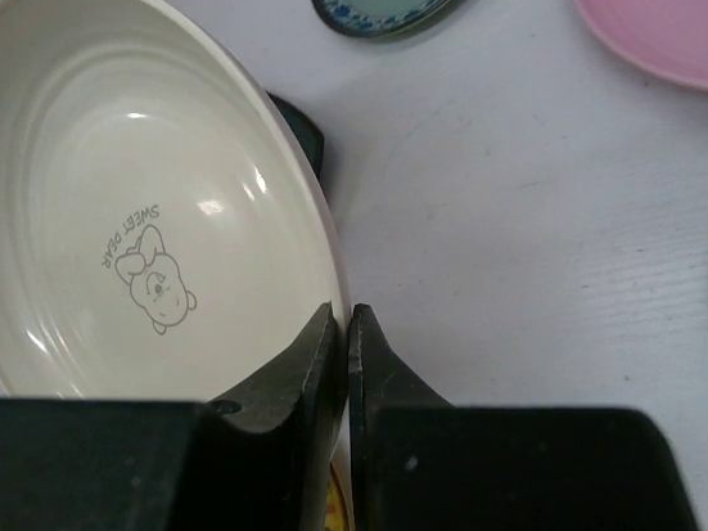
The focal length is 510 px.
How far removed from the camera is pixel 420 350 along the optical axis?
281mm

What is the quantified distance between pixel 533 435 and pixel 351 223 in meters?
0.29

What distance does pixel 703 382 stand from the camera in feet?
0.66

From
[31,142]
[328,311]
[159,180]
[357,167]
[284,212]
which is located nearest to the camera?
[328,311]

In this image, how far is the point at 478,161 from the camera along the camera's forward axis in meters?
0.28

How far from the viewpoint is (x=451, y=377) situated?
0.879ft

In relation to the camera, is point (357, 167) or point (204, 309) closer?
point (204, 309)

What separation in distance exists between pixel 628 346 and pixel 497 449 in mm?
222

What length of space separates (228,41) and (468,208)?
28.2 cm

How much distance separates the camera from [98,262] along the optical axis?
0.20 metres

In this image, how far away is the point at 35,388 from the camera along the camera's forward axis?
0.22 metres

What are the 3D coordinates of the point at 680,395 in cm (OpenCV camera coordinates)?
(13.7, 5.5, 20.6)

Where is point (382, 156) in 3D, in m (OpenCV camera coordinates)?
(0.018, -0.069, 0.317)

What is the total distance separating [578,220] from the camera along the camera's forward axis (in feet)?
0.79

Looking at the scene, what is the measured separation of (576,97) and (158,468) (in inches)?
10.67

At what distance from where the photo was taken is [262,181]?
159 mm

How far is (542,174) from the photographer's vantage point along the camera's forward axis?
25.5 centimetres

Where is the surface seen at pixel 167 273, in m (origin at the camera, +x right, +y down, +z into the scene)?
(-0.069, 0.003, 0.188)

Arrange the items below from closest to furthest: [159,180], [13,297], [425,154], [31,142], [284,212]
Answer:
1. [284,212]
2. [159,180]
3. [31,142]
4. [13,297]
5. [425,154]

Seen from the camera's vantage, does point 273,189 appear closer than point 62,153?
Yes

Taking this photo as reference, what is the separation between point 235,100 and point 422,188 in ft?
0.54

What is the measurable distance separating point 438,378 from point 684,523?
0.25 meters

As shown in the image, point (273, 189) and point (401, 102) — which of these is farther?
point (401, 102)
